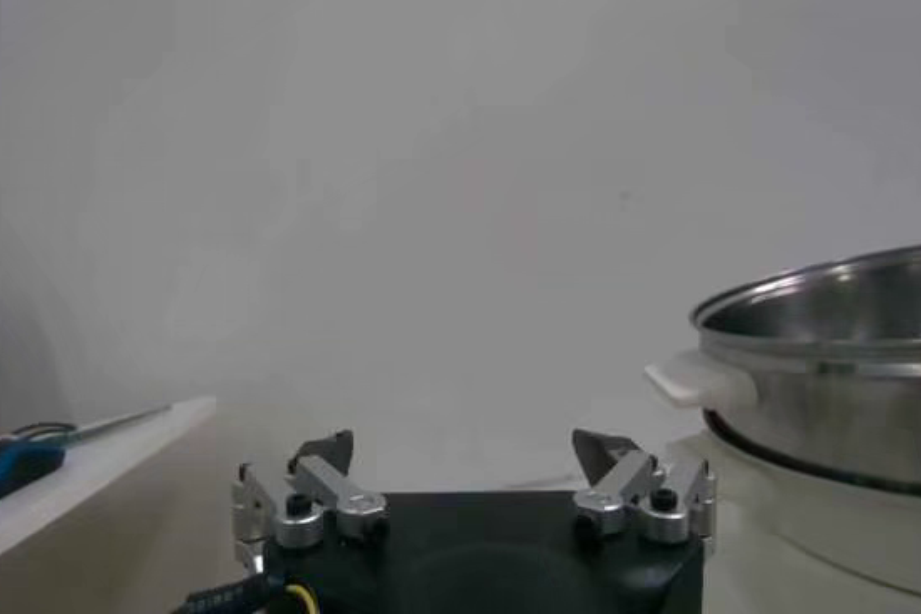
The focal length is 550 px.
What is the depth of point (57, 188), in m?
0.698
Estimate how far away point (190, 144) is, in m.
0.672
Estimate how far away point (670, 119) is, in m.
0.609
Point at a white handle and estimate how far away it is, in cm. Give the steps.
Pixel: (695, 382)
Edge pixels: (650, 379), (752, 379)
Apparent span = 752 − 650 = 102 px
Actual span ≈ 6.0 cm
Depth = focal length × actual span / apparent span = 550 × 6.0 / 102 = 32.4 cm
